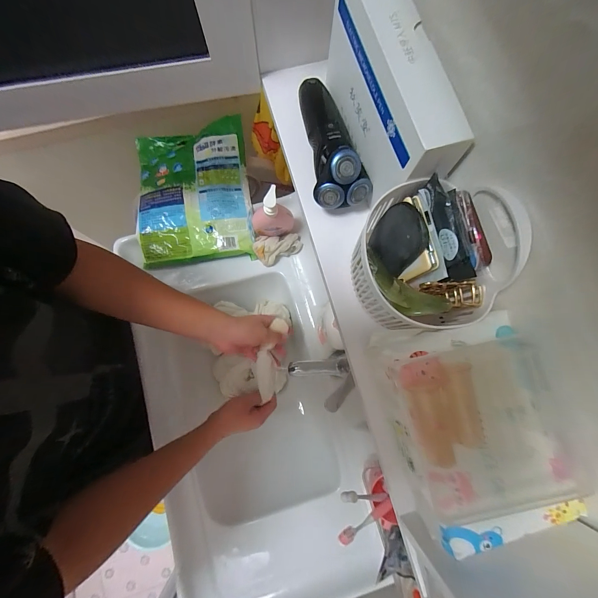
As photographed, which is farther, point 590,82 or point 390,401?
point 590,82

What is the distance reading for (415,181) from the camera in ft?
0.778

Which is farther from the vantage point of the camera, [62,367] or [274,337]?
[274,337]

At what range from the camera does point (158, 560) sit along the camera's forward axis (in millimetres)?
1199

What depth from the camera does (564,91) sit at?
0.528 meters

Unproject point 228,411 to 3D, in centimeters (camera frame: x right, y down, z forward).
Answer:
(-12.9, 20.5, 52.8)

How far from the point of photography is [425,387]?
203 mm

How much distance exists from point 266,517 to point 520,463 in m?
0.556

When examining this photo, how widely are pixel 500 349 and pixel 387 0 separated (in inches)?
10.61

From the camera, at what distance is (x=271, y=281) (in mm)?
683

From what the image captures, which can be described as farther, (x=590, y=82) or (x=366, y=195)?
(x=590, y=82)

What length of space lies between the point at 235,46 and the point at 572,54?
0.581 m

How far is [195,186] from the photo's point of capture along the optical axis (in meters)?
0.629

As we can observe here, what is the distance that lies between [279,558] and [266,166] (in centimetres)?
85.3

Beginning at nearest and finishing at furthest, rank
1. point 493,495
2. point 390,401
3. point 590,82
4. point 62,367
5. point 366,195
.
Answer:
point 493,495
point 390,401
point 366,195
point 62,367
point 590,82

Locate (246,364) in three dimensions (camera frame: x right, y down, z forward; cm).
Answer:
(-12.5, 15.5, 68.6)

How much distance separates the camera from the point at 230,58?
1.032 ft

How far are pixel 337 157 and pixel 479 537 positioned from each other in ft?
1.008

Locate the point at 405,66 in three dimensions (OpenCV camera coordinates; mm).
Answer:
(79, -172, 214)

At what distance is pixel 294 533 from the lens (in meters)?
0.573

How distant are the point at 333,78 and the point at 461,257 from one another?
10.90 inches

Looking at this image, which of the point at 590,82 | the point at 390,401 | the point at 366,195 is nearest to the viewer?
the point at 390,401

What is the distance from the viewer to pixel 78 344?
36.9cm
